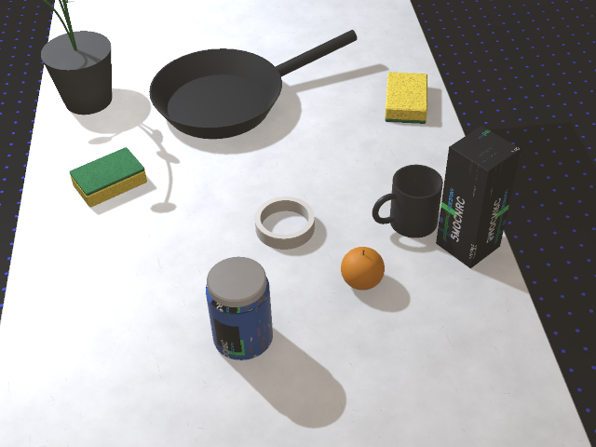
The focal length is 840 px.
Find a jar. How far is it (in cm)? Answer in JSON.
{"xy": [239, 307], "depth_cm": 106.1}
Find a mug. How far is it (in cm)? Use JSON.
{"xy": [410, 209], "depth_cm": 125.3}
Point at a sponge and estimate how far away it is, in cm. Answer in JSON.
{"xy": [108, 177], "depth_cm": 136.1}
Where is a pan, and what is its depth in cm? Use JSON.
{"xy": [226, 88], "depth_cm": 157.2}
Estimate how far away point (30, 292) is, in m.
1.23
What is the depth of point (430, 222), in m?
1.28
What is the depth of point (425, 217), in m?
1.26
